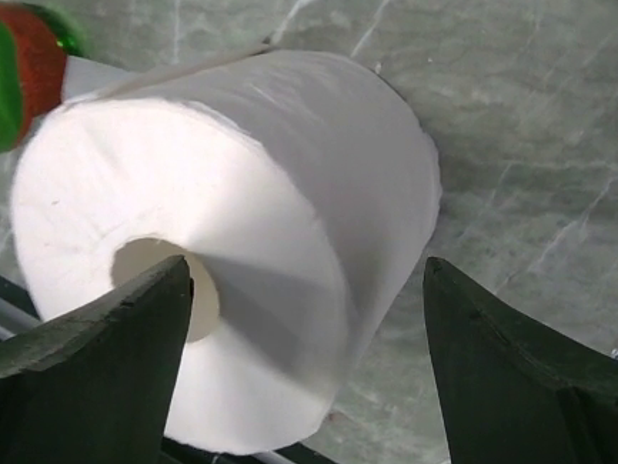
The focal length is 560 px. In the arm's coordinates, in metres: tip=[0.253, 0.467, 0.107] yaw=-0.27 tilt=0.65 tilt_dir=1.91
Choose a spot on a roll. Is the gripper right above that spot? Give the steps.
Roll: pixel (280, 169)
Going straight down, the gripper lands at: (304, 272)
Offset right in the picture ≈ 0.001 m
Offset up in the picture ≈ 0.031 m
Picture right, in the arm's axes = (cos(yaw), sin(yaw)) = (cos(-0.27), sin(-0.27)) = (0.964, -0.267)
Picture up, in the arm's axes = (-sin(yaw), cos(yaw)) = (0.267, 0.964)
Move = offset right * picture right + offset up * picture up = 0.001 * (0.964, -0.267) + 0.031 * (0.267, 0.964) = (0.009, 0.030) m
Goal = tip + move = (0.253, 0.467) + (0.009, 0.030) = (0.262, 0.497) m
Distance to move = sqrt(0.009^2 + 0.030^2) = 0.031 m
Lined up (within 0.02 m)? 0.031 >= 0.02, so no
